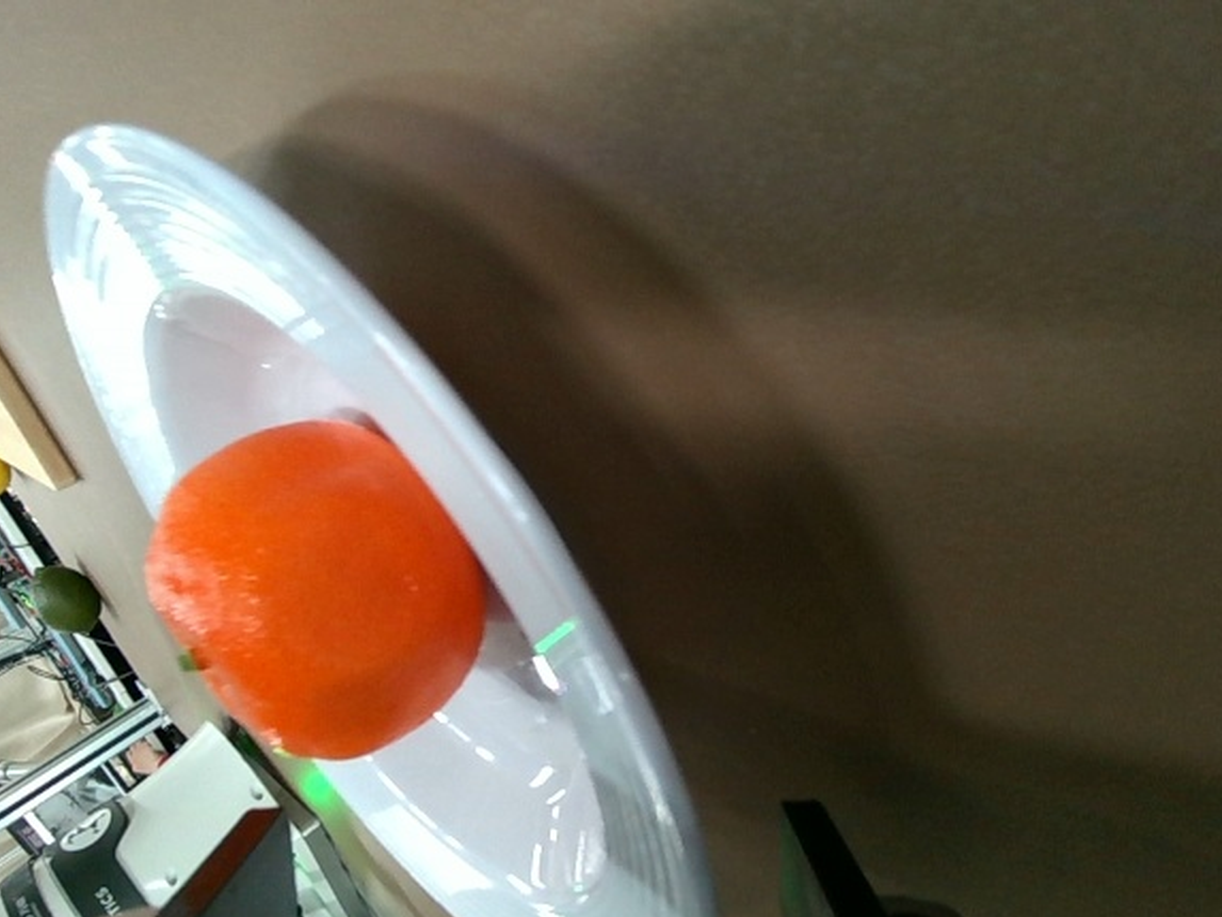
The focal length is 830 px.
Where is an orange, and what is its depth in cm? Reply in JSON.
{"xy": [316, 581], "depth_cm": 14.1}
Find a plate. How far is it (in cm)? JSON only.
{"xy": [534, 805], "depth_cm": 19.6}
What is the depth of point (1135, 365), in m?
0.079
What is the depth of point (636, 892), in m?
0.148
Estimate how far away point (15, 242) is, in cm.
37.3
